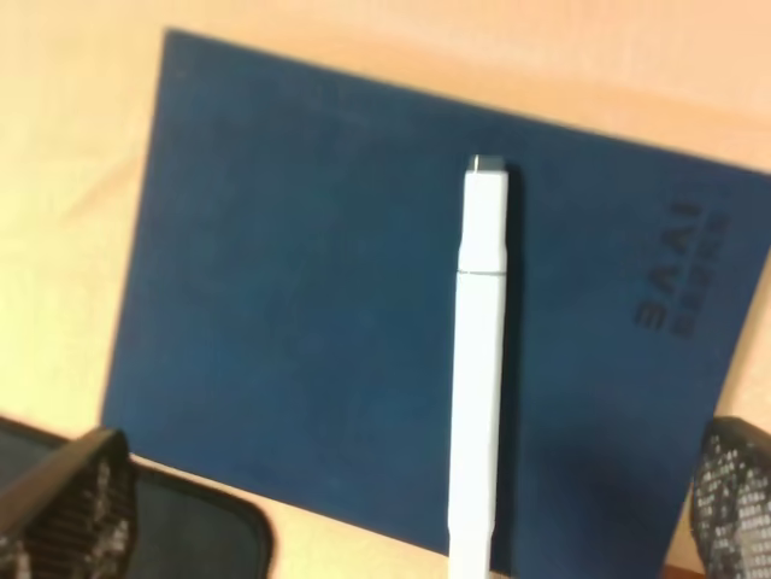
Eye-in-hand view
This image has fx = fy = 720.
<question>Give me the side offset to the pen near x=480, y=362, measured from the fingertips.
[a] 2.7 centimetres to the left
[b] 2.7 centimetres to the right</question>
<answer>b</answer>
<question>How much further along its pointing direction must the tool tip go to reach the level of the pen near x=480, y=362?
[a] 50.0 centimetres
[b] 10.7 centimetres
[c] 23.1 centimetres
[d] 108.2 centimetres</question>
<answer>b</answer>
